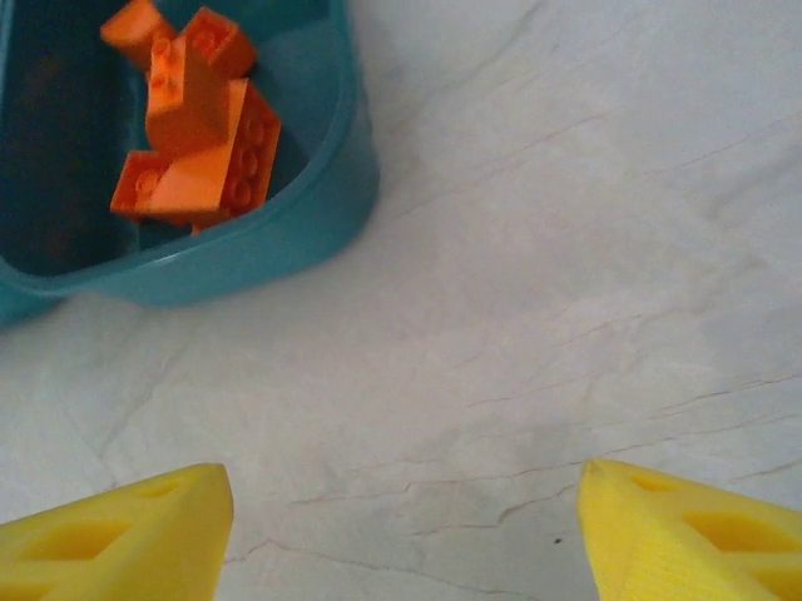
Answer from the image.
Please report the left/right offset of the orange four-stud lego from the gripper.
8 cm to the left.
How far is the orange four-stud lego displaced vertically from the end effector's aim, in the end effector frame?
5 cm up.
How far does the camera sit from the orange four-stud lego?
20 cm.
